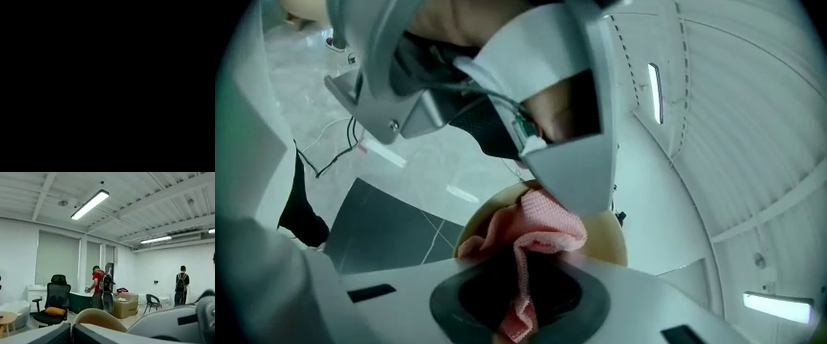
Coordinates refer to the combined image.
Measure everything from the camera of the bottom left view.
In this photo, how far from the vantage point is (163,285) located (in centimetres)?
483.2

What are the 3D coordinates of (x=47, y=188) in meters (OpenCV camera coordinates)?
(-0.971, -1.268, 1.668)

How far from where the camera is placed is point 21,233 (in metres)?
2.538

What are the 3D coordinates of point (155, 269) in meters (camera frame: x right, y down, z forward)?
(2.165, 0.505, 5.155)

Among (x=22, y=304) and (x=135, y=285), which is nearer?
(x=22, y=304)

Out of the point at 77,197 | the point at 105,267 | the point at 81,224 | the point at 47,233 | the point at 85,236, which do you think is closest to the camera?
the point at 77,197

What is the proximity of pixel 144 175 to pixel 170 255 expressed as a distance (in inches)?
150.90

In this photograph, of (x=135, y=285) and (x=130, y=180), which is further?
(x=135, y=285)

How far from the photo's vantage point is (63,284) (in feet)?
6.856

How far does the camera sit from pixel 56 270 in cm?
328.1

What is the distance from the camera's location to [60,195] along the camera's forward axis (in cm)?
192.2

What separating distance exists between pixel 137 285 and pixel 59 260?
3958 mm

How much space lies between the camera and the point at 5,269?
6.924 ft

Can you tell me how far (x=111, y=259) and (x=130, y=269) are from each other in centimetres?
116.9

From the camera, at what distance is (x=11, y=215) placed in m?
2.240

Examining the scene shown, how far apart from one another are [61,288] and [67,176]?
6.895 feet

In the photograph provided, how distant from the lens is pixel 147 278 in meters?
5.375
